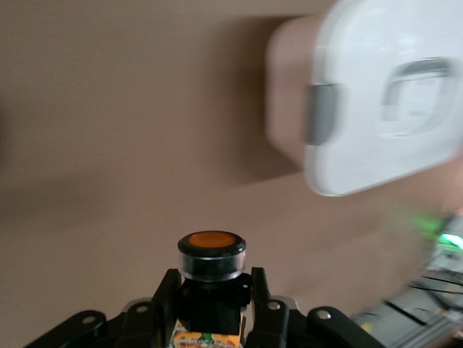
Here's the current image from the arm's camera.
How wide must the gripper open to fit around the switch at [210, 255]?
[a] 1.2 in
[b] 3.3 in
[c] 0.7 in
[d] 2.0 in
a
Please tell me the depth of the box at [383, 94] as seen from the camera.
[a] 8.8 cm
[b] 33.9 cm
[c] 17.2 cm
b
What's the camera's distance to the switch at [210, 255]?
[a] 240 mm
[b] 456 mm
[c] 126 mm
c
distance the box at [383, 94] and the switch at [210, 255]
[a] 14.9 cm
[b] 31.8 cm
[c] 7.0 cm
b
